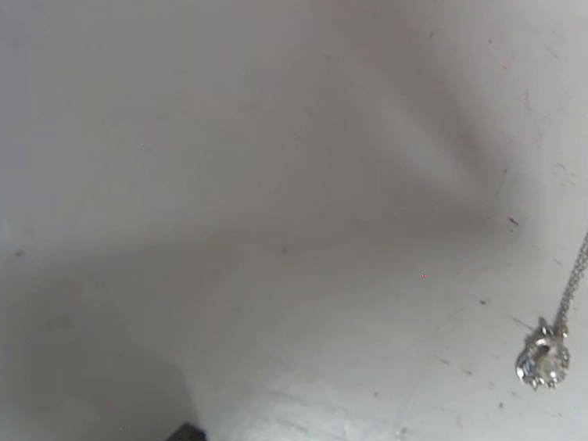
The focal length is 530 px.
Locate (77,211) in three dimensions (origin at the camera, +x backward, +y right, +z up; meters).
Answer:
(-0.099, -0.034, 0.002)

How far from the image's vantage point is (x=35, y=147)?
0.095 m

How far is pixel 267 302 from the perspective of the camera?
11.0 centimetres

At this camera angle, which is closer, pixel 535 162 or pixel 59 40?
pixel 59 40

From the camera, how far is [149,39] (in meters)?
0.095

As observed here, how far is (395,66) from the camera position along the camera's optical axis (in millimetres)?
104

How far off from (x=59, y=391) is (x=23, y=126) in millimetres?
42

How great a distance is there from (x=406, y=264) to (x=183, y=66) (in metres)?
0.058

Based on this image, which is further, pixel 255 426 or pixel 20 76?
pixel 255 426

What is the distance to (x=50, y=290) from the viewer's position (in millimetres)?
101

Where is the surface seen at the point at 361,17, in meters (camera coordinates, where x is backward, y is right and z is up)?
(-0.100, 0.013, 0.037)

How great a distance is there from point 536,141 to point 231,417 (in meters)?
0.085

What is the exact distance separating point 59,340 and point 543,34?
0.363 feet

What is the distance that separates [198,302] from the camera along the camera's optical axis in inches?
4.20

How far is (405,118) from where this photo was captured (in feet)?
0.351

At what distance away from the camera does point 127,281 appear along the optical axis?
10.3 centimetres

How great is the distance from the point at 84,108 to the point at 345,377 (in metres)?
0.069

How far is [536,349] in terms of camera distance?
0.420 feet

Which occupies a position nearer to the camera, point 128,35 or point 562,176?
point 128,35

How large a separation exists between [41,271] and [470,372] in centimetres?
8.9

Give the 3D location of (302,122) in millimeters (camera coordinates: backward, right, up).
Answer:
(-103, 2, 18)
